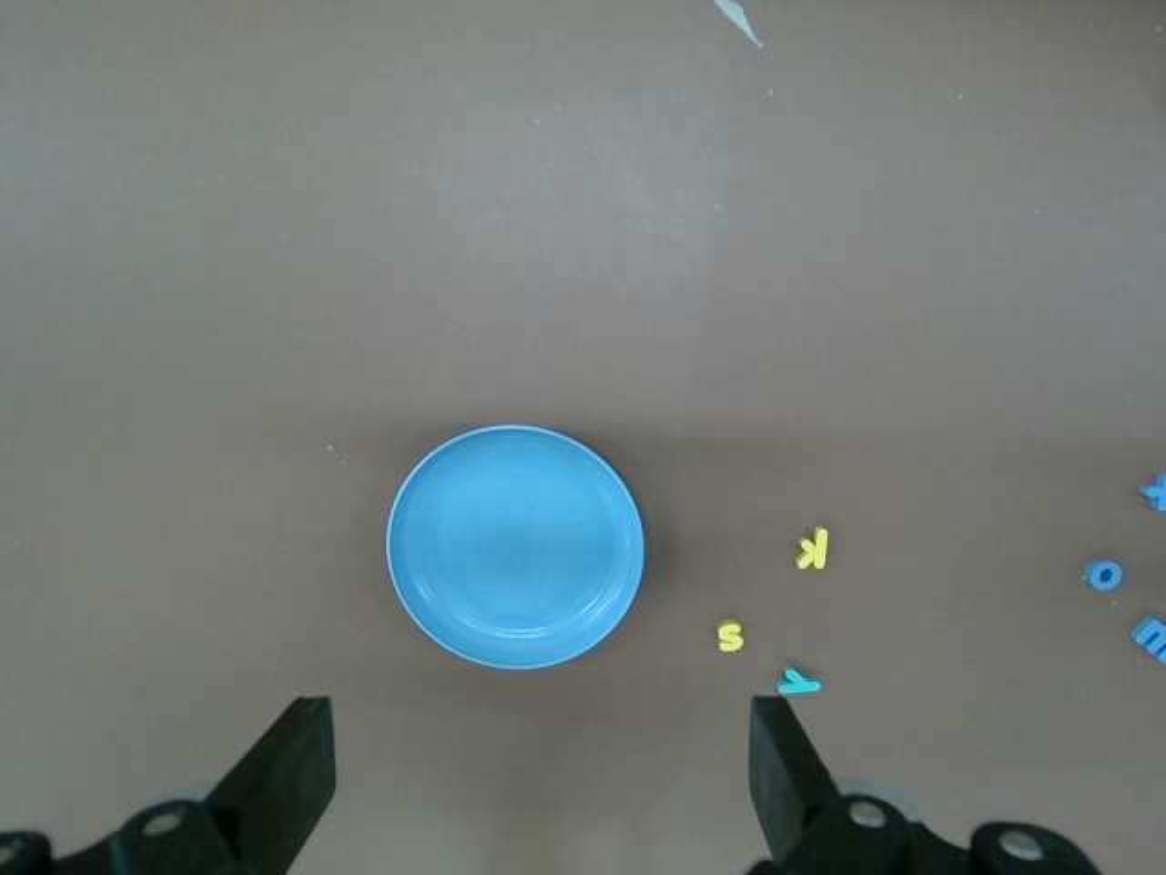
Prompt: How wide should I open the fingers to get around the blue plate?
Response: 19.8cm

Prompt: Report the depth value at the blue plate.
Response: 56.0cm

